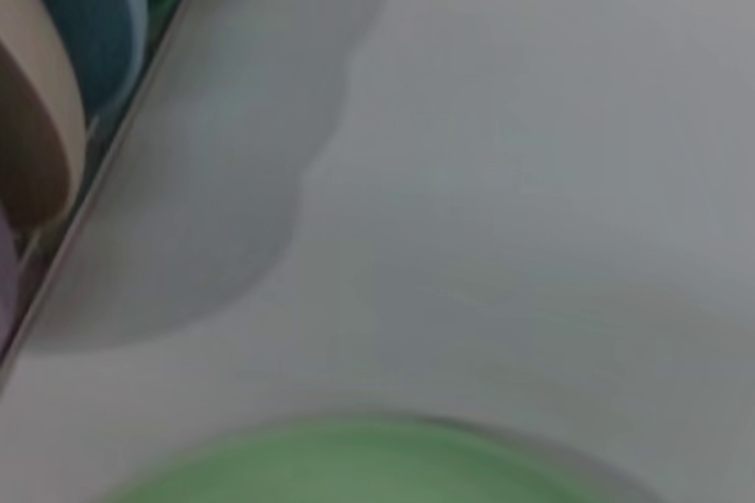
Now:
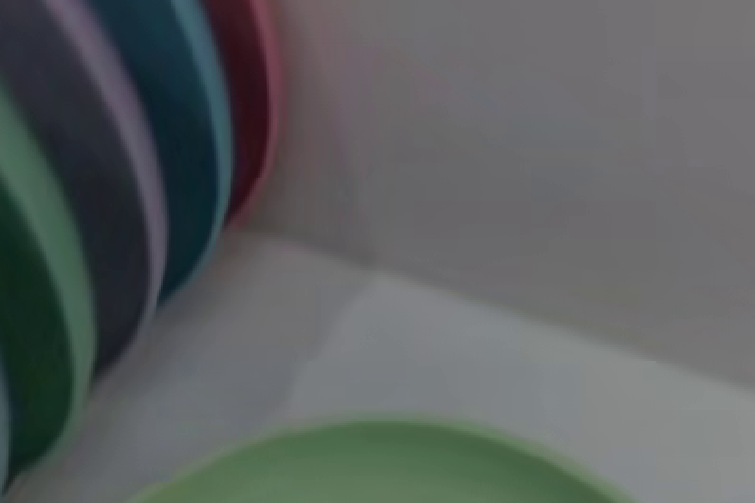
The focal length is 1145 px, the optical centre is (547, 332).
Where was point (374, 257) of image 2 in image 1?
out of view
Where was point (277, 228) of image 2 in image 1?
out of view
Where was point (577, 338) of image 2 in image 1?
out of view
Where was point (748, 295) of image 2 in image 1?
out of view
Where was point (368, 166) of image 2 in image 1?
out of view
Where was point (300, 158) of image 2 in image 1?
out of view
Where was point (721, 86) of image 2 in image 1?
out of view
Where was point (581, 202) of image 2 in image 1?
out of view
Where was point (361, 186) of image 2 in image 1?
out of view
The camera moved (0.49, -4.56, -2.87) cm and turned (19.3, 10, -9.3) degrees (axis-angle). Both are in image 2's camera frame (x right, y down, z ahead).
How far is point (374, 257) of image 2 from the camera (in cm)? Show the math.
In image 1: out of view, so can't triangulate
Depth by eye ≈ 41.8 cm
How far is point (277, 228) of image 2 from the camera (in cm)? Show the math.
In image 1: out of view, so can't triangulate
Depth by eye ≈ 42.9 cm
